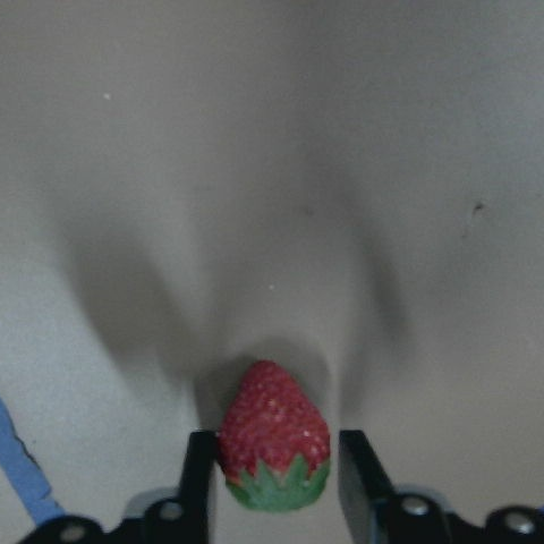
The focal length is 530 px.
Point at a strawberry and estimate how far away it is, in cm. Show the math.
Pixel: (274, 433)
Edge pixels: (273, 362), (273, 510)
Size in the image = 510 - 362 = 148 px
True size ~ 3.9 cm
Depth = focal length * true size / size in the image = 530 * 3.9 / 148 = 14.0 cm
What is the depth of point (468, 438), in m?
0.182
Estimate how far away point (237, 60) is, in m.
0.129
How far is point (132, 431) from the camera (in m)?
0.157
